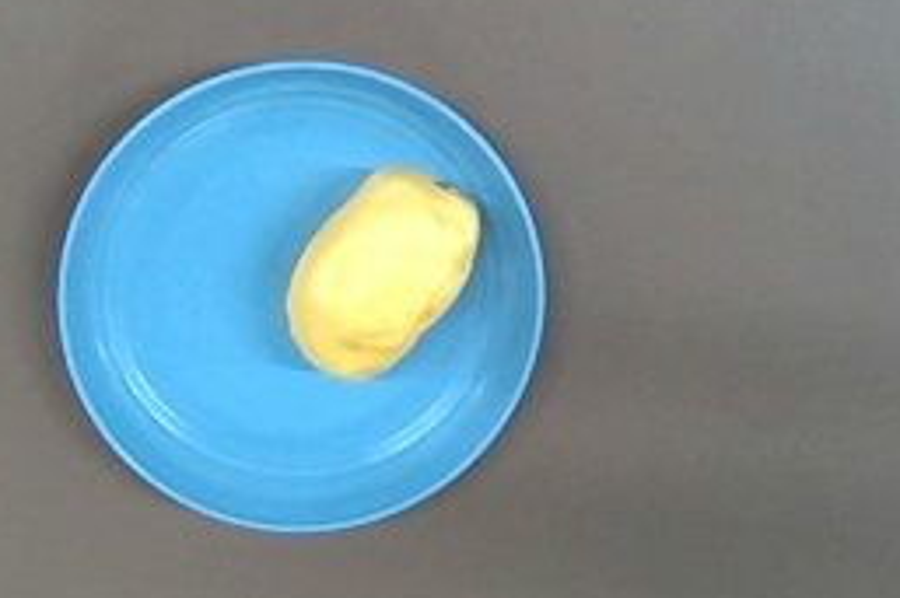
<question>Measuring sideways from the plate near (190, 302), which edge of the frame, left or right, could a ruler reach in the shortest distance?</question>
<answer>left</answer>
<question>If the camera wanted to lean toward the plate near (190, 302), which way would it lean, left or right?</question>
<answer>left</answer>
